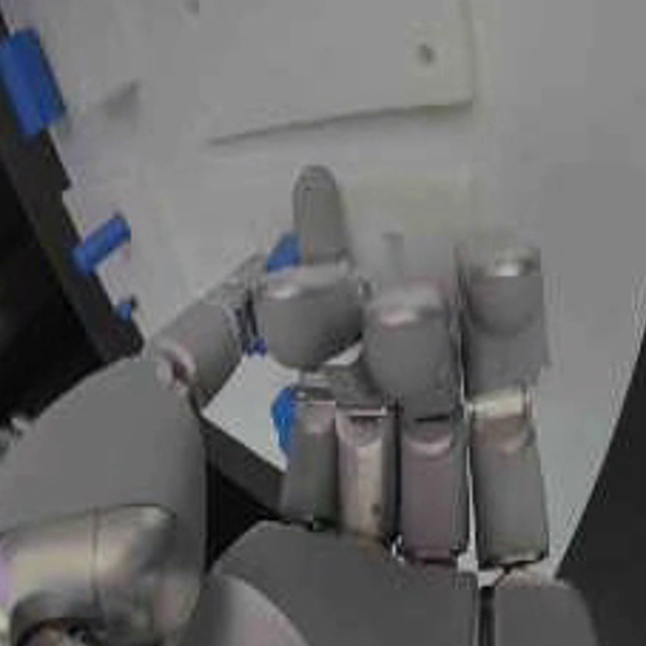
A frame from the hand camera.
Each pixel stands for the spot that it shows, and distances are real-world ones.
What's the length of the vector from the spot at pixel (354,38) to the spot at pixel (536,223)? Tell me briefly. Answer: Just about 6.5 cm.
Camera-wise, the spot at pixel (587,402) or the spot at pixel (354,38), which is closer? Answer in a sentence. Answer: The spot at pixel (354,38) is closer to the camera.
checking depth order, the spot at pixel (556,394) or the spot at pixel (396,75) nearer the camera? Answer in a sentence. Answer: The spot at pixel (396,75) is closer to the camera.
Tell me how far into the scene the spot at pixel (553,229) sits, measured from the camera. Tell me briefly. Answer: Maybe 9.8 cm.
Work out how far the spot at pixel (536,223) is from the camera's viewpoint. Tell me briefly. Answer: About 10.0 cm.
How far away does the spot at pixel (103,46) sit from the point where this was shot? Tell me briefly. Answer: 15.6 cm, roughly.
What's the spatial distance between the spot at pixel (103,46) and the spot at pixel (396,75)? Answer in a sentence. Answer: The distance is about 15.9 cm.
What is the distance between the spot at pixel (556,394) and the spot at pixel (553,229), measured point to point? Answer in a sentence. Answer: I'd say 5.1 cm.
